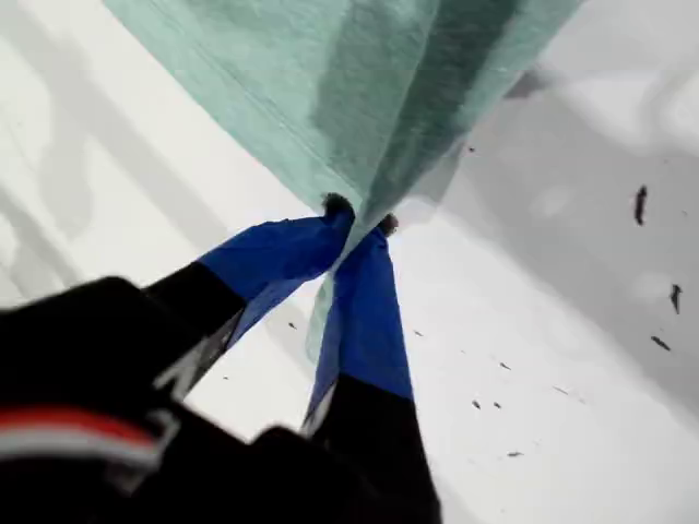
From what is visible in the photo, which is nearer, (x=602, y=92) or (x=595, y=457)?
(x=602, y=92)

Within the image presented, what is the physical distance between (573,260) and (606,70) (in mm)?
54

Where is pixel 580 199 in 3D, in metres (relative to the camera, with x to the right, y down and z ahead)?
(0.064, -0.017, 0.147)

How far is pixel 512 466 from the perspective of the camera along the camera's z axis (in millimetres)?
220

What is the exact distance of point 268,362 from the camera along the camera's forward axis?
283 mm

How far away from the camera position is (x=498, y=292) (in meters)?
0.177

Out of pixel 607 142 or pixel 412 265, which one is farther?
pixel 412 265

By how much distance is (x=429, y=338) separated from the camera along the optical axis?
0.203 meters

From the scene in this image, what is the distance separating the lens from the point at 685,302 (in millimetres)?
149

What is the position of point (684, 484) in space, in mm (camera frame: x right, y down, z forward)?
(115, 75, 183)

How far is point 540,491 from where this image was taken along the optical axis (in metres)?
0.220

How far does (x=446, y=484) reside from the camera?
249 millimetres

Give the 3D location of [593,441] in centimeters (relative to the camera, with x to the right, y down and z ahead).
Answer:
(8.8, 6.4, 19.2)

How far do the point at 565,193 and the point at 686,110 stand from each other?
0.034m

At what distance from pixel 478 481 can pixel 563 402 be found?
6.9cm

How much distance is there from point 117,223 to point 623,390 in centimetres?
25.6

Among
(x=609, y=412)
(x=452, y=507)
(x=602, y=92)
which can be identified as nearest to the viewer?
(x=602, y=92)

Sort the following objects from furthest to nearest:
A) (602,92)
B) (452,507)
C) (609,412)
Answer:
(452,507)
(609,412)
(602,92)

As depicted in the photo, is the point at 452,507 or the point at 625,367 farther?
the point at 452,507

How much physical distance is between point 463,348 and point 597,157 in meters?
0.086

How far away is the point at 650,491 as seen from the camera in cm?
19.2

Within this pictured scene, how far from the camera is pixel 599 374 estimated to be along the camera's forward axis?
6.91 inches

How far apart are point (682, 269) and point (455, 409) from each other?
0.343ft
